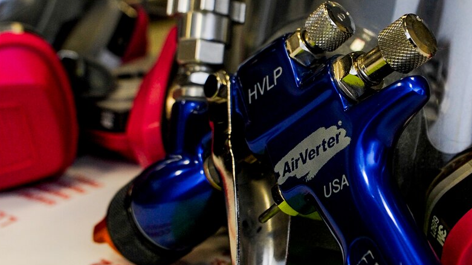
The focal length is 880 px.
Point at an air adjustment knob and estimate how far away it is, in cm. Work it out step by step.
Position in the image: (385, 57)
Edge pixels: (337, 87), (429, 30)
Span in the image = √((429 − 337)² + (87 − 30)²) = 108 px
True span ≈ 3.3 cm
Depth = focal length × true span / span in the image = 880 × 3.3 / 108 = 26.9 cm
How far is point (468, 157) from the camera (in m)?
0.32
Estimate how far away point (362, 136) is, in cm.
27.5
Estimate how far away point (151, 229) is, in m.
0.33
